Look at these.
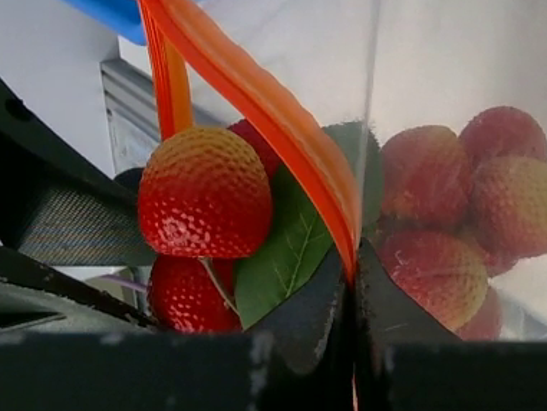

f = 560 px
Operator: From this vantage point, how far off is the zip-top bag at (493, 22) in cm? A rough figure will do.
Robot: approximately 33cm
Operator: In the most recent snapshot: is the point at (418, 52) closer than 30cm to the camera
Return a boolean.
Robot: false
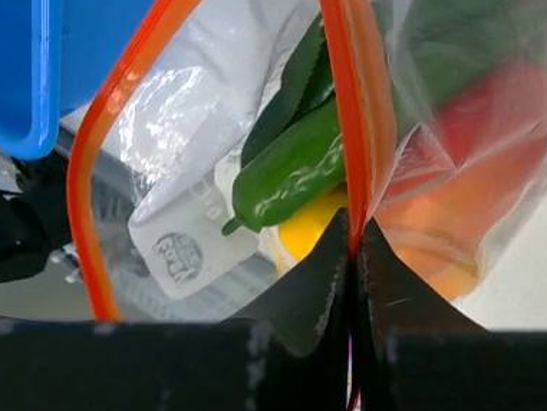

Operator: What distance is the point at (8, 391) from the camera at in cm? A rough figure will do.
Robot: approximately 3cm
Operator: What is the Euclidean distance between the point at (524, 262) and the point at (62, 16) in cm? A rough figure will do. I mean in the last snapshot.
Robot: approximately 35cm
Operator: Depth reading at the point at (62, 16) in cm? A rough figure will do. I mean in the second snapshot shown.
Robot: approximately 37cm
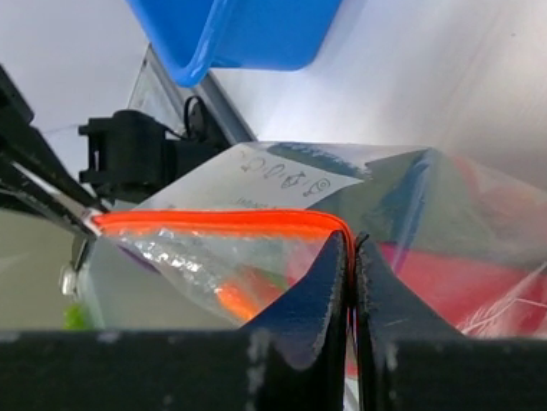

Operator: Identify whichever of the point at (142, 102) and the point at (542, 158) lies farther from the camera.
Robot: the point at (142, 102)
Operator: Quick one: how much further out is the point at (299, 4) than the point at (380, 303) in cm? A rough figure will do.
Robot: approximately 37cm
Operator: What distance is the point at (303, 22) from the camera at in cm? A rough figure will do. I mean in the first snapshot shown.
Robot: approximately 39cm
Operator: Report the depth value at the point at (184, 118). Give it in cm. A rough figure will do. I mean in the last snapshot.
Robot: approximately 72cm
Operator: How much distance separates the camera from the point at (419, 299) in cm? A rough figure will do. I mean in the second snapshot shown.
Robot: approximately 9cm
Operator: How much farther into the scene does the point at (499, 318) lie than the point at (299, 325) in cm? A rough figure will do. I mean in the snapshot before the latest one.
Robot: approximately 29cm
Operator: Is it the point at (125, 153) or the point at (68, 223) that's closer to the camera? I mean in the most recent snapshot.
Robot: the point at (68, 223)
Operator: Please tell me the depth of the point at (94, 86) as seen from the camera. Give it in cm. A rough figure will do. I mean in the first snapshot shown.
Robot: approximately 83cm
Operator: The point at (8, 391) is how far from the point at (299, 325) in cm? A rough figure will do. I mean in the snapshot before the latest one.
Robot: approximately 6cm
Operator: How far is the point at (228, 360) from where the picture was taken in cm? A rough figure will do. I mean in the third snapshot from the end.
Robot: approximately 4cm
